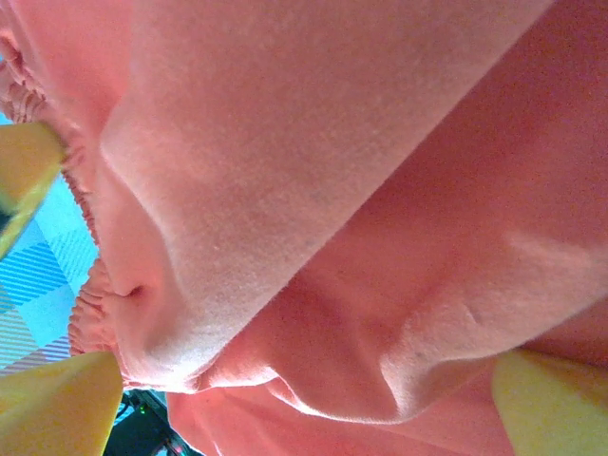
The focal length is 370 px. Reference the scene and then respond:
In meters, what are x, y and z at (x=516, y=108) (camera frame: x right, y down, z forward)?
(0.040, -0.022, 0.068)

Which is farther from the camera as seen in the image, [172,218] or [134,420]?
[134,420]

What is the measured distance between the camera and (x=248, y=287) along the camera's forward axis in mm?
83

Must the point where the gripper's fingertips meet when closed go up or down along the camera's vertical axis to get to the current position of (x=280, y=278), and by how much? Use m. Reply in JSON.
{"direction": "up", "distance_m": 0.024}

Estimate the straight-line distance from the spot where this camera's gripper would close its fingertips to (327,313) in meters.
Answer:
0.02

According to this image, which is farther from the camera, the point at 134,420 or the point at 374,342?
the point at 134,420

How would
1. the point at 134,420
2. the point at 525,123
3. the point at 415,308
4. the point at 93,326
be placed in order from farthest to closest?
the point at 134,420
the point at 93,326
the point at 415,308
the point at 525,123

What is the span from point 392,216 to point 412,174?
0.01 metres

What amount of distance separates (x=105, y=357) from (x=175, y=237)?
34mm

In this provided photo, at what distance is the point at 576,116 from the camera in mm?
62

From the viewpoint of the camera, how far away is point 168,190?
8.1 cm

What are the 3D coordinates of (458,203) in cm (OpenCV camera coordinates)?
(3.4, -0.5, 8.0)

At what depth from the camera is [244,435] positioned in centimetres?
17.3

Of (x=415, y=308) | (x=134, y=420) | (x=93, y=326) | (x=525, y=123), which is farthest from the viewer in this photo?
(x=134, y=420)

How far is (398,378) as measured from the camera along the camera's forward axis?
93mm

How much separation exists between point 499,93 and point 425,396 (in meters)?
0.07

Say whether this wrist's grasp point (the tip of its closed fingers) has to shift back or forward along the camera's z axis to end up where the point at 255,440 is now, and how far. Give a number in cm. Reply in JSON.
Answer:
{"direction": "forward", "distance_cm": 7.7}

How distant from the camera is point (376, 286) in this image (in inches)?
3.78

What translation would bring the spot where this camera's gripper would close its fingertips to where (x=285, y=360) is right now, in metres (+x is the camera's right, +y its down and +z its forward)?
(-0.005, 0.001, 0.009)

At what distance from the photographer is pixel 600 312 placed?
7.2 centimetres

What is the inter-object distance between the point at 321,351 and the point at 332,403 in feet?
0.05

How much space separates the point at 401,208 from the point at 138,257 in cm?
7.2

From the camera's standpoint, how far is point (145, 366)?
0.348ft

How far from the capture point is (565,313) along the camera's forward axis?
0.07 m

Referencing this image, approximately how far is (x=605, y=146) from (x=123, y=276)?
11.9cm

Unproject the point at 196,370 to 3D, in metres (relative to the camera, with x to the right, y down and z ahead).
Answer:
(-0.030, 0.041, 0.108)
